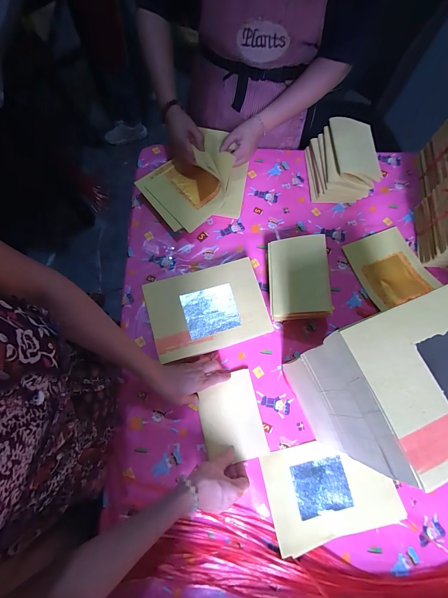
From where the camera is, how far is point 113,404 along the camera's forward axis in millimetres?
478

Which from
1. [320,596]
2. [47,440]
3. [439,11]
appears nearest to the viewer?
[47,440]

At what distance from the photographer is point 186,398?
1.703 feet

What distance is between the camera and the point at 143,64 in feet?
4.500

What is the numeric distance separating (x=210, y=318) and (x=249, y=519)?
0.376 metres

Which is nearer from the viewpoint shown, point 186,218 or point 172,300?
point 172,300

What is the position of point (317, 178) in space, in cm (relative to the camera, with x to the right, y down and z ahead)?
(23.1, -29.8, 69.1)

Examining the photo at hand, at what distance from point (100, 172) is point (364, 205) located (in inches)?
59.80

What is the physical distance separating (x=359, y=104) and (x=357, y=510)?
1.464 meters

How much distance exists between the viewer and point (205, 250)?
2.164 feet

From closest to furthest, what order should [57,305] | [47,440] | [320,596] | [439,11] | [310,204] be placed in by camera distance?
1. [47,440]
2. [57,305]
3. [320,596]
4. [310,204]
5. [439,11]

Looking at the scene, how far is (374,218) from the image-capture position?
701mm

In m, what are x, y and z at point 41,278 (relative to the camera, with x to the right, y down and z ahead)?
(-0.212, -0.024, 0.325)

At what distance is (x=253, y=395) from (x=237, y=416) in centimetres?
5.2

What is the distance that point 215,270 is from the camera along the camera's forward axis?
22.70 inches

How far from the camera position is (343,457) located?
54.8 cm

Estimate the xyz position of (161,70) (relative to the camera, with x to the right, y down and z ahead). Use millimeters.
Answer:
(-303, -1104, 1350)

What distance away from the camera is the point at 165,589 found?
47.6cm

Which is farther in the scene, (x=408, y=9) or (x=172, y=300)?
(x=408, y=9)

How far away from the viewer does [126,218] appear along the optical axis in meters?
1.545

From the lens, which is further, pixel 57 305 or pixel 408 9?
pixel 408 9

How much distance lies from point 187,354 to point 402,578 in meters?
0.546

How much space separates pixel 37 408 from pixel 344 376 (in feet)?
1.077
